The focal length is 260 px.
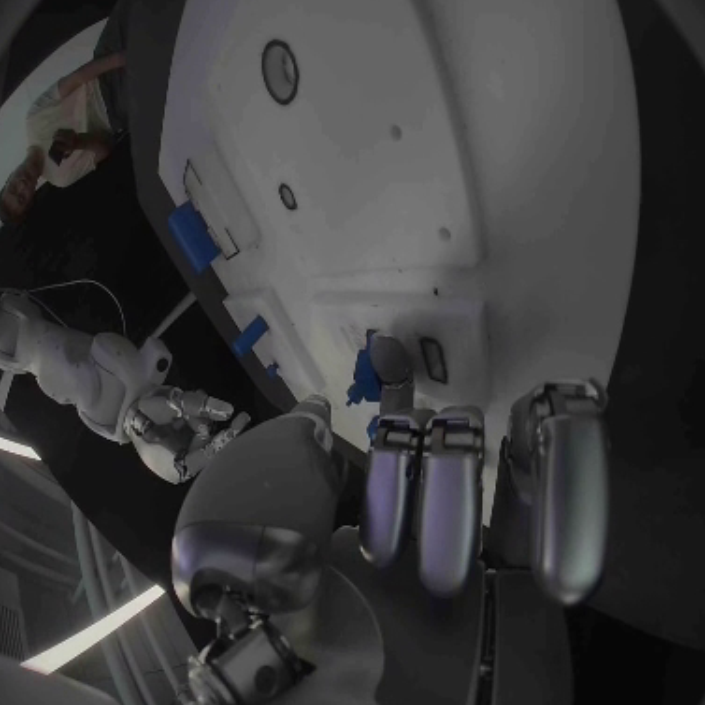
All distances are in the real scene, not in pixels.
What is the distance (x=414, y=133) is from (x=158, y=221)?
59.3 cm

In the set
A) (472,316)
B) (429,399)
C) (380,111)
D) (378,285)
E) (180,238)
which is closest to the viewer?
(380,111)

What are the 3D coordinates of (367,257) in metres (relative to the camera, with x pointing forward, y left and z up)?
(0.112, -0.007, 0.034)

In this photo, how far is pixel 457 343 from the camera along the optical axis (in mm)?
105

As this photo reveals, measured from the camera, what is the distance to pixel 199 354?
1.146 m

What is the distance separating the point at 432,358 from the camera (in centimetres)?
12.0

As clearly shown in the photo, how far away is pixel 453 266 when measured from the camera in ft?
0.281

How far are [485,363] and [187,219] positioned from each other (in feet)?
0.906

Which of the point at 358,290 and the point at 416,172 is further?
the point at 358,290

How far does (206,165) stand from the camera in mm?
145

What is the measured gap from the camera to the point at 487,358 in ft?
0.337

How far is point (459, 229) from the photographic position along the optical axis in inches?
2.99

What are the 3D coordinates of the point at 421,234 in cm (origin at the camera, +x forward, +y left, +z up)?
(8.7, -2.5, 3.4)

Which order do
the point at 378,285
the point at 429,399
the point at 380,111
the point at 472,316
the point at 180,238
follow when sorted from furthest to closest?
the point at 180,238
the point at 429,399
the point at 378,285
the point at 472,316
the point at 380,111

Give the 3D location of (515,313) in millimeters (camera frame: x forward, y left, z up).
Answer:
(85, -61, 13)

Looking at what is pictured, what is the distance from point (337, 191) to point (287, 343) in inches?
6.20

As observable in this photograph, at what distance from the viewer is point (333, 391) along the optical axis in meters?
0.267

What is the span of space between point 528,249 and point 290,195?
108 millimetres

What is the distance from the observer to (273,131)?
100 millimetres

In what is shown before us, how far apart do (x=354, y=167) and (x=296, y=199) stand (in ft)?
0.141

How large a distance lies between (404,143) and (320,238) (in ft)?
0.210

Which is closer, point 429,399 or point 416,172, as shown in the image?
point 416,172

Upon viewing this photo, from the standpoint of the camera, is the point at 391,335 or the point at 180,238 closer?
the point at 391,335
